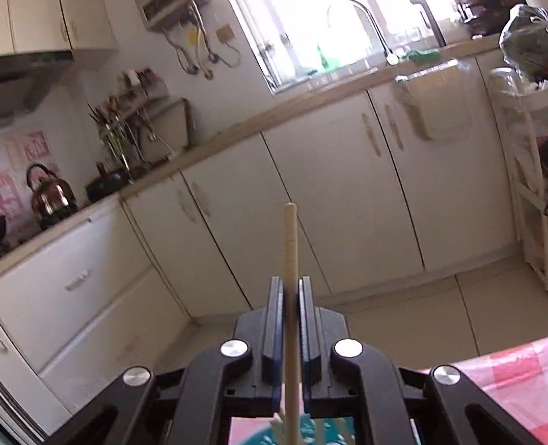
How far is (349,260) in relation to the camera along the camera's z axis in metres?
1.11

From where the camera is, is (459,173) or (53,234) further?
(53,234)

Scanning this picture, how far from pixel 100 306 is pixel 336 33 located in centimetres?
161.2

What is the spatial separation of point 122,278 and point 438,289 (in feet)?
4.14

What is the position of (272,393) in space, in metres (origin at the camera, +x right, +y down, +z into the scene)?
(-0.001, 0.043, 0.070)

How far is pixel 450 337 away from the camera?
0.80 meters

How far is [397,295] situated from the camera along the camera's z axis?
1102 millimetres

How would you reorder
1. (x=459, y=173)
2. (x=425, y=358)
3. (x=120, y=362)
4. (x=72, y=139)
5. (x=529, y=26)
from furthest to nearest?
1. (x=72, y=139)
2. (x=120, y=362)
3. (x=459, y=173)
4. (x=425, y=358)
5. (x=529, y=26)

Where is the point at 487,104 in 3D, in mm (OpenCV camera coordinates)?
(644, -355, 738)

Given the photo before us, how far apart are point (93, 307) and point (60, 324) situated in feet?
0.56

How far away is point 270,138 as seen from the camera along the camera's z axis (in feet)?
3.32

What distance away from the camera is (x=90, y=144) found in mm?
1734

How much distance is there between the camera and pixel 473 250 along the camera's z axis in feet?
3.10

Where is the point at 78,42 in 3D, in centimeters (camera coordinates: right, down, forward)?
(-113.0, -99.9, 129.5)

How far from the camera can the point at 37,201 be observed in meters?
1.16

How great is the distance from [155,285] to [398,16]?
1.73 meters

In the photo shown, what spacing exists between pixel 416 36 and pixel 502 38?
30.28 inches

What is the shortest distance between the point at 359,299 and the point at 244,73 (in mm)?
1203

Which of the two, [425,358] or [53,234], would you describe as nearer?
[425,358]

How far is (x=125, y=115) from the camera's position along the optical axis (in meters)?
1.59

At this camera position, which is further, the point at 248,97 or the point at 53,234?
the point at 248,97

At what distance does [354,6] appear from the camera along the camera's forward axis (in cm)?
122.4

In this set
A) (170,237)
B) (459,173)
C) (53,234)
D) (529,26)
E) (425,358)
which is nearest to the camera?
(529,26)
